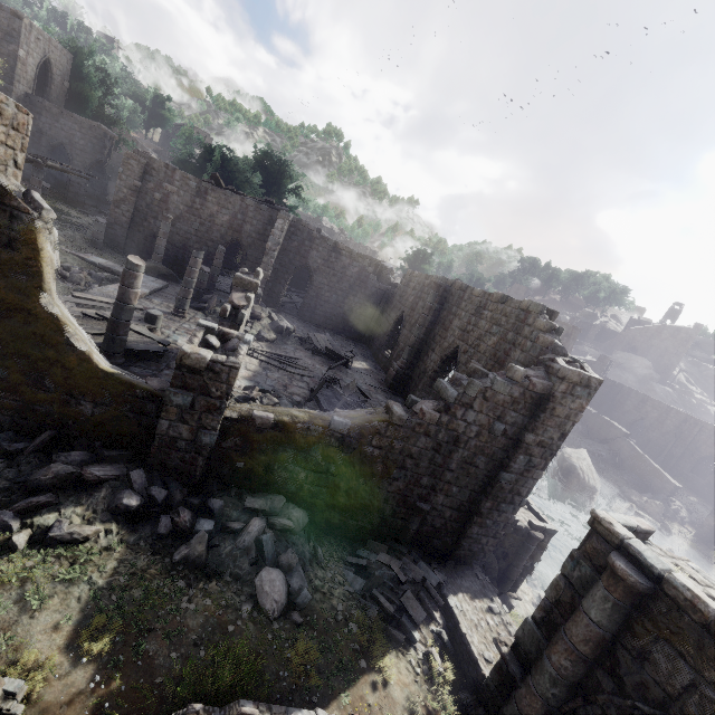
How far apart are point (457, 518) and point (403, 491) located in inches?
90.5

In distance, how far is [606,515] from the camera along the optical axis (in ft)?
23.2

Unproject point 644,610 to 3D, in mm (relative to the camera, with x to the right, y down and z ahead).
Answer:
(4822, 4258, 6016)

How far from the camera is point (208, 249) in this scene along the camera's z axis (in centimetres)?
2578

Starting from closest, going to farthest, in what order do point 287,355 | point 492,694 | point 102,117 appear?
point 492,694, point 287,355, point 102,117

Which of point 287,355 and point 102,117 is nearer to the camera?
point 287,355

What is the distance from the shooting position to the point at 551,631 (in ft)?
23.9

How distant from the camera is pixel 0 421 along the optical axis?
26.8 ft

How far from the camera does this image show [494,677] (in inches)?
315

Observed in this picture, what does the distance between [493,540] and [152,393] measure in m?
11.2

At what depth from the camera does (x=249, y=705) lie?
17.4 feet

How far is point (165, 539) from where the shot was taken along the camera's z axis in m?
8.02

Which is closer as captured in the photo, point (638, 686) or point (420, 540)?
point (638, 686)

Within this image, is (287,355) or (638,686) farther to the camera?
(287,355)

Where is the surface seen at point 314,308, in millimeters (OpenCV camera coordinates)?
(-3427, -3872, 28484)

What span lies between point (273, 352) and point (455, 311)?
9.22m

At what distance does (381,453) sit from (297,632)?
4591 mm

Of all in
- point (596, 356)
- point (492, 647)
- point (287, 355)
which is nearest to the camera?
point (492, 647)

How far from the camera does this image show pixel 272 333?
66.2 feet

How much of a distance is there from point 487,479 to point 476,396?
3.04 metres

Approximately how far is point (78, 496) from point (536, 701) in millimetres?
10047

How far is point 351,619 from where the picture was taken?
8.62 meters

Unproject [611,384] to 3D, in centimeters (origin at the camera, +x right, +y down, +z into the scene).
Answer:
(3452, 372, 4856)
